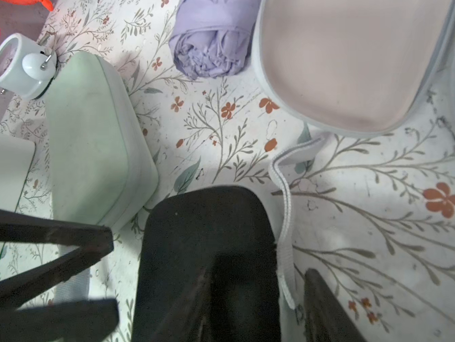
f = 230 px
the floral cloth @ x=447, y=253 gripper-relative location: 80 millimetres to the right, 10 millimetres up, 6 millimetres forward
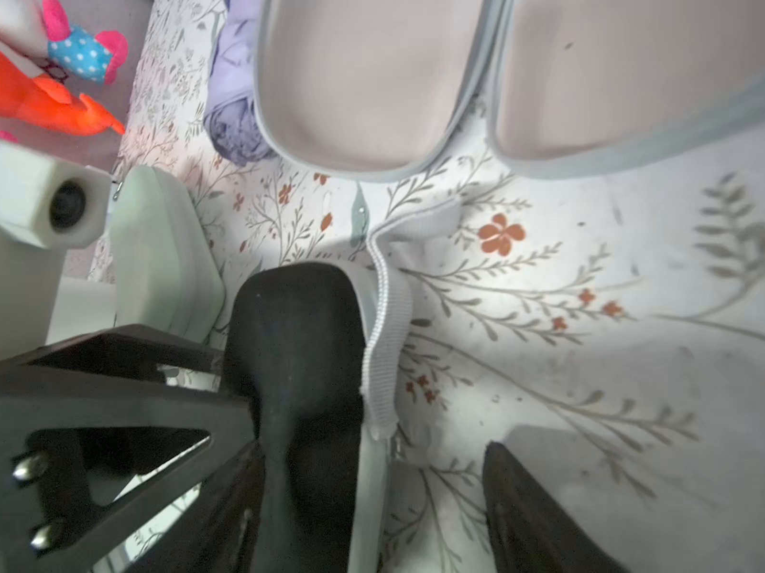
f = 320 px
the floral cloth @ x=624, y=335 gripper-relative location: 65 millimetres to the right, 39 millimetres up, 7 millimetres forward
